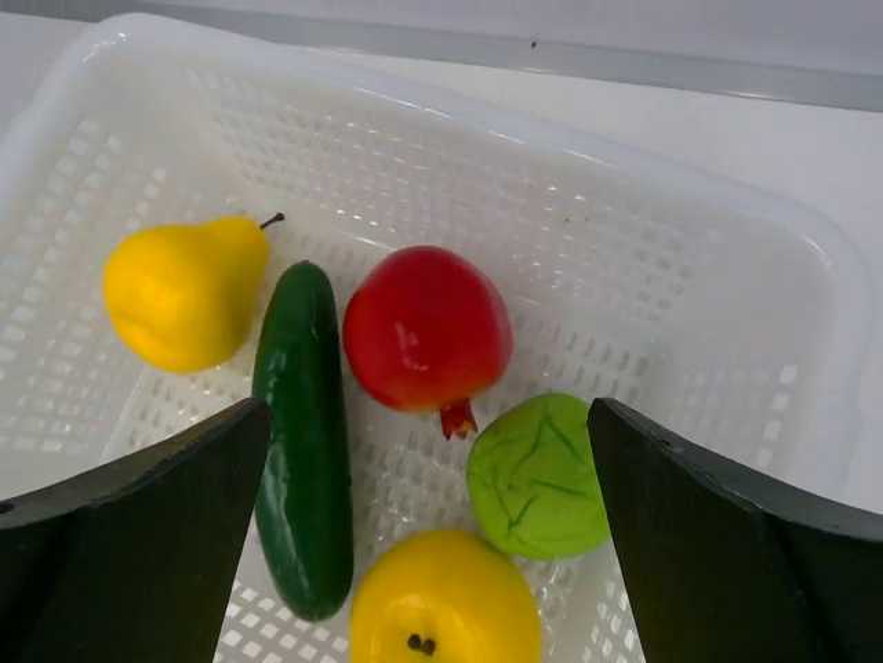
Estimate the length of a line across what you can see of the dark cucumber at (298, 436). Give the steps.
Physical size ~ 16.5 cm
Edge pixels: (288, 268), (310, 621)
Apparent size = sqrt((310 - 288)**2 + (621 - 268)**2) = 354 px
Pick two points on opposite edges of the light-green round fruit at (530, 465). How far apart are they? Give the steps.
Physical size ~ 6.2 cm
Edge pixels: (520, 404), (547, 558)
Apparent size = sqrt((547 - 520)**2 + (558 - 404)**2) = 156 px
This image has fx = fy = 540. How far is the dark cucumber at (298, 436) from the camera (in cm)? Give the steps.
Depth = focal length * physical size / apparent size = 540 * 16.5 / 354 = 25.2 cm
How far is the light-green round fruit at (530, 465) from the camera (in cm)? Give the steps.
Depth = focal length * physical size / apparent size = 540 * 6.2 / 156 = 21.5 cm
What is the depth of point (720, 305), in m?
0.221
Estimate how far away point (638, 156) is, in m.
0.194
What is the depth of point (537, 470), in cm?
21.1
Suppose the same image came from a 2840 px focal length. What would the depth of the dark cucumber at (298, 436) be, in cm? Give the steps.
Depth = focal length * physical size / apparent size = 2840 * 16.5 / 354 = 132.4 cm
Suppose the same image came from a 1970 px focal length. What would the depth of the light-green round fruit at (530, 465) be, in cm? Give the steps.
Depth = focal length * physical size / apparent size = 1970 * 6.2 / 156 = 78.3 cm
